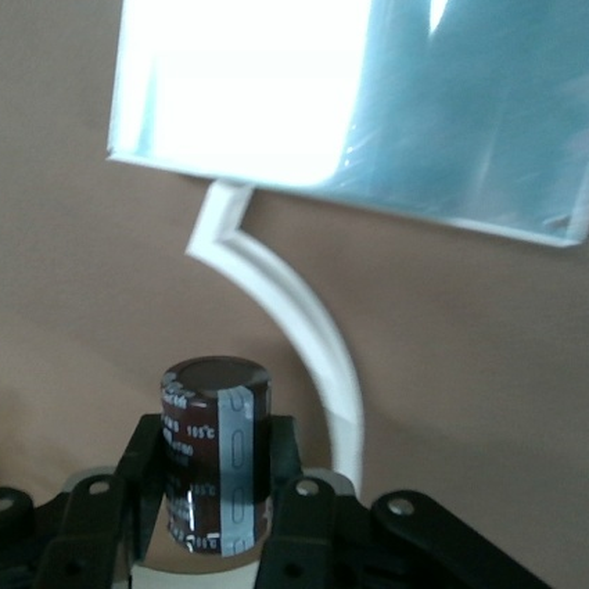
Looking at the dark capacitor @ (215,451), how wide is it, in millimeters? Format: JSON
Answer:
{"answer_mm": 26}
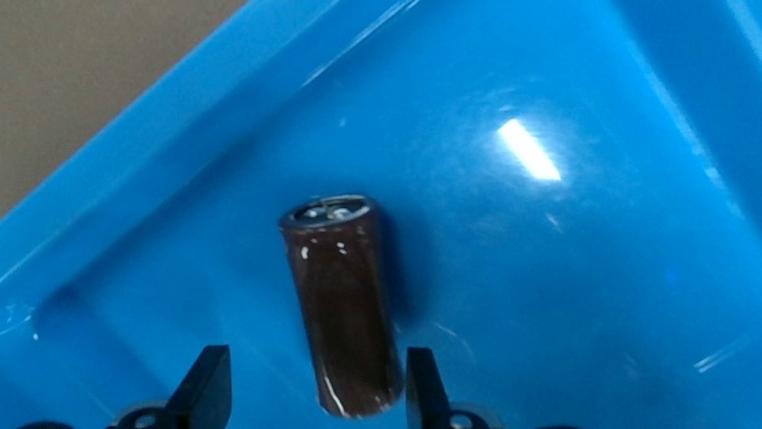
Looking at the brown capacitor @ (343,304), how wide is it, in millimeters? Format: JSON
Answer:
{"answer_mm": 24}
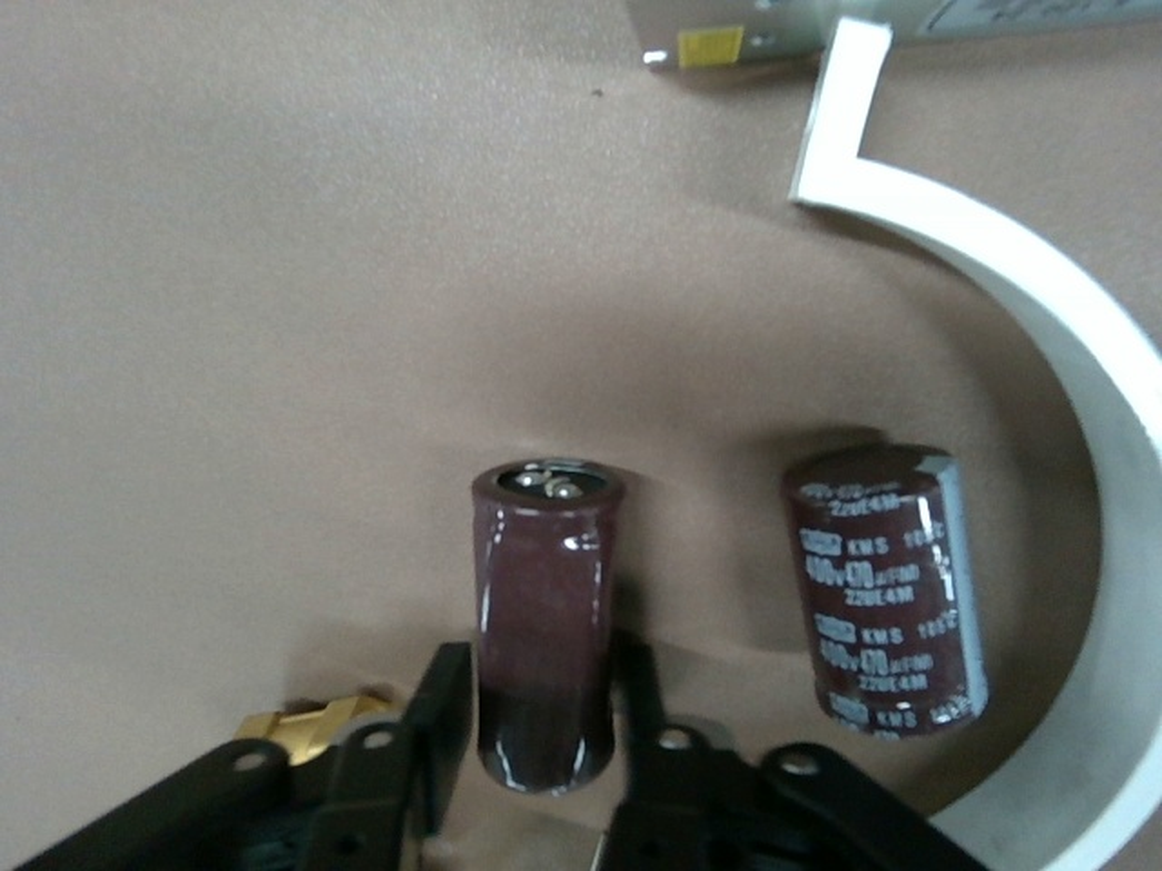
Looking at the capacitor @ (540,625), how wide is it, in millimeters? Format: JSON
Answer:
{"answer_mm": 26}
